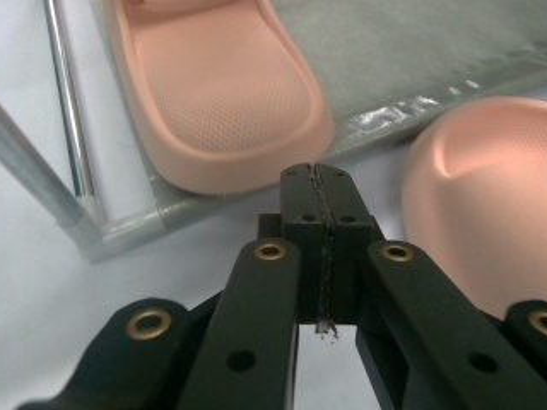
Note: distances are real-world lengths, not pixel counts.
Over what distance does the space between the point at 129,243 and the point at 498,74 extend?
226 mm

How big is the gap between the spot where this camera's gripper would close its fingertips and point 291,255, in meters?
0.038

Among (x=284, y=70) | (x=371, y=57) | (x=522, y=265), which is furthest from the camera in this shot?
(x=371, y=57)

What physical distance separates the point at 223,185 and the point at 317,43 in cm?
14.1

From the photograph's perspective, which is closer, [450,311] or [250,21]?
[450,311]

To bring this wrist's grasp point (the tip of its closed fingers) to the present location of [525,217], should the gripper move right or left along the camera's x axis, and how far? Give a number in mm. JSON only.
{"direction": "right", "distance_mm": 60}

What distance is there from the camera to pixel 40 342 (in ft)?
0.473

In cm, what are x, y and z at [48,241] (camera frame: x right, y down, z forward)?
(-10.0, 1.6, 16.8)

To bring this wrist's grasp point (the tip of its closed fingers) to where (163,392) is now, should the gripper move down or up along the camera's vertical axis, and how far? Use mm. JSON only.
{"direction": "down", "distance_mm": 19}

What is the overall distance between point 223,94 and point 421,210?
0.095 metres

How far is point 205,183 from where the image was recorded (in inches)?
5.91

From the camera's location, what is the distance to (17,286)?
0.514 ft

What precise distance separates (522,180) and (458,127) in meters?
0.044

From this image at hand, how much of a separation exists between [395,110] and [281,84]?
0.239 ft

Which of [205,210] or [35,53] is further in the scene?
[35,53]

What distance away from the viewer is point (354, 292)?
8.3 centimetres

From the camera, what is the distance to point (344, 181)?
0.340 ft

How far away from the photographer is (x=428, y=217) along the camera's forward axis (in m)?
0.141

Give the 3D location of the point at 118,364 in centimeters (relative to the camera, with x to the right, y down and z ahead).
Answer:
(-2.2, 2.3, 5.3)

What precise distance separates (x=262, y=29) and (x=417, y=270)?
0.543ft

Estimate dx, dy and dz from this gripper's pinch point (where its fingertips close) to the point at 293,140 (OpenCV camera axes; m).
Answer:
(-0.006, -0.032, 0.038)

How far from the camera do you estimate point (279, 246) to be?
0.259ft

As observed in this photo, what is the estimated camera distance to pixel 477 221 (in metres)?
0.120

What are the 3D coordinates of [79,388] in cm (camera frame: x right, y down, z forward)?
(-2.6, 2.4, 5.0)

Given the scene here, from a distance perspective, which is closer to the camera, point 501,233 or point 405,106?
point 501,233

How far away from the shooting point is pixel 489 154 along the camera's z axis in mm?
156

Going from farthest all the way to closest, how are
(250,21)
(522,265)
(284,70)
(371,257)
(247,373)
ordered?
(250,21) > (284,70) > (522,265) > (371,257) > (247,373)
